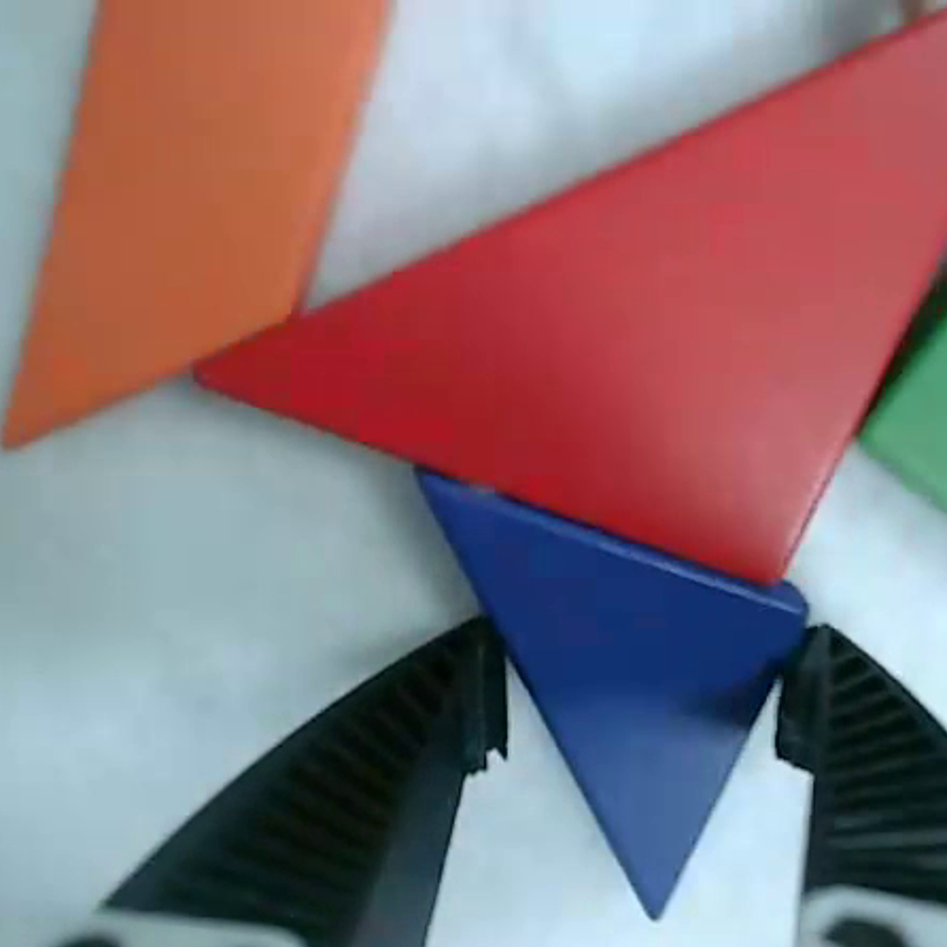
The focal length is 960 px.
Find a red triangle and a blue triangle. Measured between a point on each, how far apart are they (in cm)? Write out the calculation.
Red triangle: at (648, 359), depth ~ 10.4 cm
Blue triangle: at (644, 652), depth ~ 11.2 cm
Gap in the image plane ~ 3.3 cm
Depth gap = 11.2 - 10.4 = 0.8 cm
Straight-line distance = sqrt(gap in the image plane**2 + depth gap**2) = sqrt(3.3**2 + 0.8**2) = 3.4 cm
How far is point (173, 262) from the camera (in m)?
0.103
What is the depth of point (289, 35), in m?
0.096
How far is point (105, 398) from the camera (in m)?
0.108
